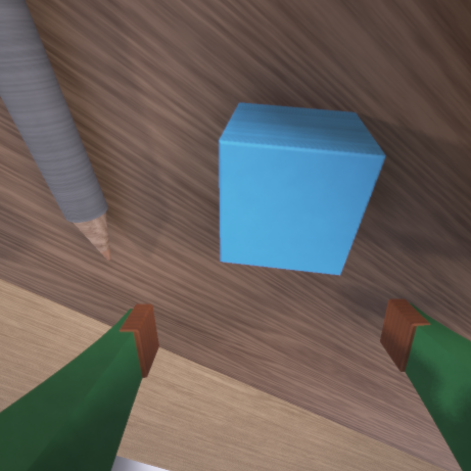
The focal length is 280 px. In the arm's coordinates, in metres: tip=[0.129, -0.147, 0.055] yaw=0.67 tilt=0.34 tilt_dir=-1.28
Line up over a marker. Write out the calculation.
Marker: at (32, 94)
Where the gripper would land: (274, 254)
Offset right in the image ≈ -0.079 m
Offset up in the image ≈ 0.073 m
Image right, in the arm's axes = (cos(yaw), sin(yaw)) = (cos(0.67), sin(0.67)) = (0.784, 0.621)
Image up, in the arm's axes = (-sin(yaw), cos(yaw)) = (-0.621, 0.784)
Move = offset right × image right + offset up × image up = -0.079 × (0.784, 0.621) + 0.073 × (-0.621, 0.784) = (-0.107, 0.008) m
Goal = tip + move = (0.129, -0.147) + (-0.107, 0.008) = (0.022, -0.139) m
Distance to move = √((-0.107)² + 0.008²) = 0.107 m
Lined up to begin with (within 0.02 m)? 0.107 ≥ 0.02, so no
